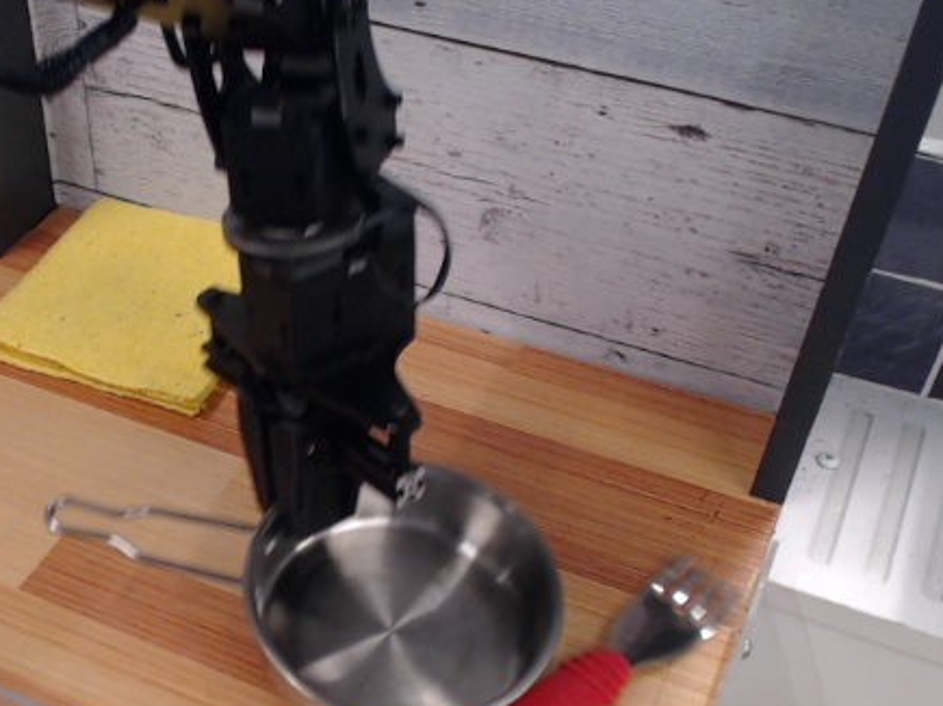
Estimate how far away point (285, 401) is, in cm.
41.3
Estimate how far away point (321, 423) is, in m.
0.395
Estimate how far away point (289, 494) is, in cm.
41.7
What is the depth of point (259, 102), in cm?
35.0
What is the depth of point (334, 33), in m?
0.326
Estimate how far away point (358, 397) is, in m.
0.376
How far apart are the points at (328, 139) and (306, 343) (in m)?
0.059
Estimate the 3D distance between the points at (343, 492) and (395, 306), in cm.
6.6
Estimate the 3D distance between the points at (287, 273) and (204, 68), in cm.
5.9
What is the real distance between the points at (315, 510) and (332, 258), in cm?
8.3
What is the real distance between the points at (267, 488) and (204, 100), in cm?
13.0
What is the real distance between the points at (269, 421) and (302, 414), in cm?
2.3
